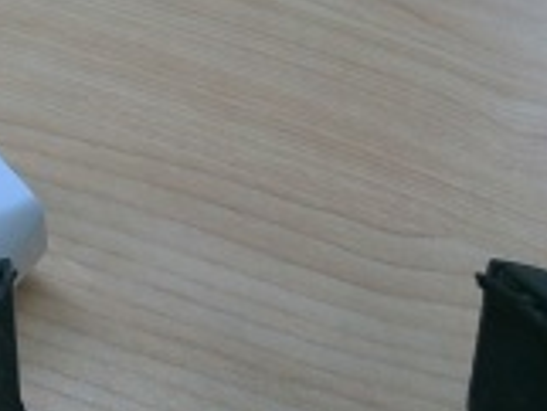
- the spot at pixel (x=178, y=5) distance from lens: 233 millimetres
- farther target (the spot at pixel (x=32, y=168), the spot at pixel (x=382, y=11)): The spot at pixel (x=382, y=11)
- the spot at pixel (x=178, y=320) z distance from camera: 159 millimetres
- distance camera to the spot at pixel (x=307, y=202): 188 millimetres
